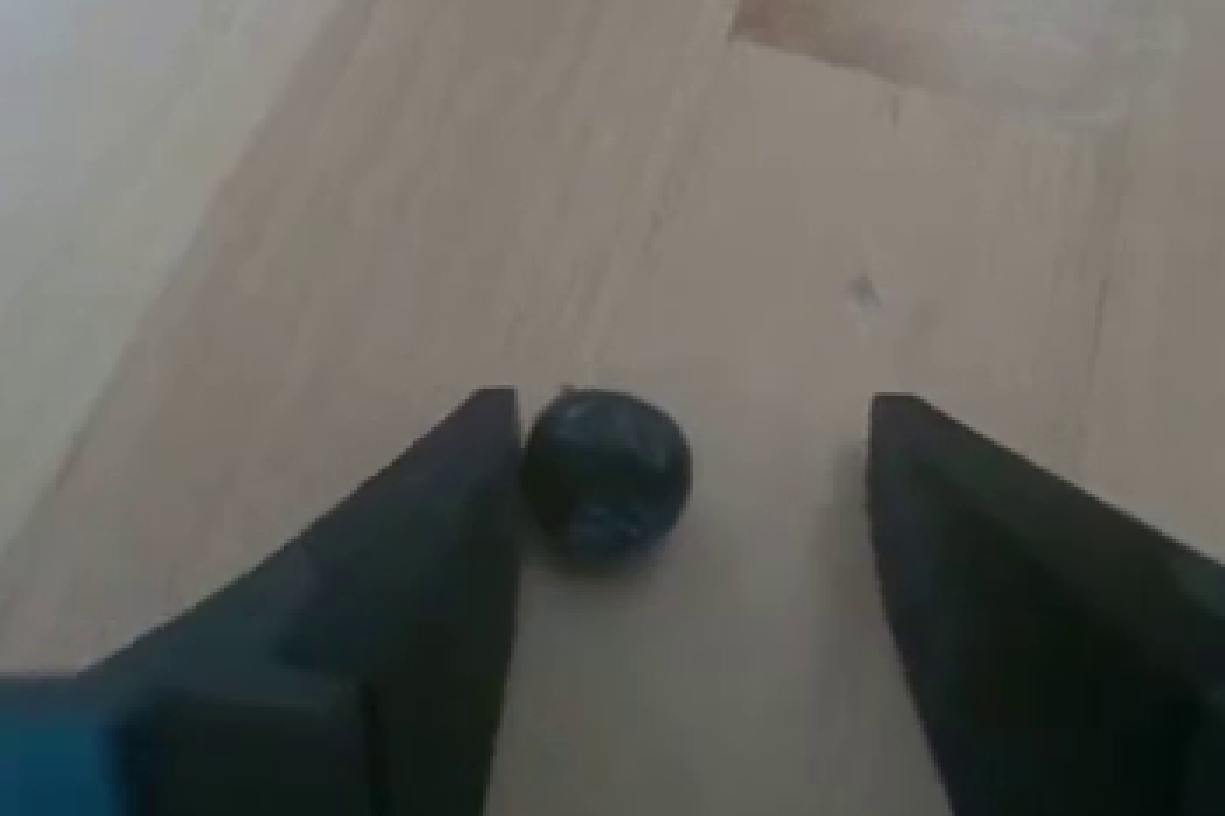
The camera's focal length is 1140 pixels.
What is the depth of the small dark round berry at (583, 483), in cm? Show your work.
True size ≈ 1.5 cm
Edges: (523, 483), (691, 483)
Size in pixels = 691 - 523 = 168 px
Distance = focal length · true size / size in pixels = 1140 · 1.5 / 168 = 10.2 cm
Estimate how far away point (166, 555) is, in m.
0.099
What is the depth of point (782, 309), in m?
0.110
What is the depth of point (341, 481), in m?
0.104
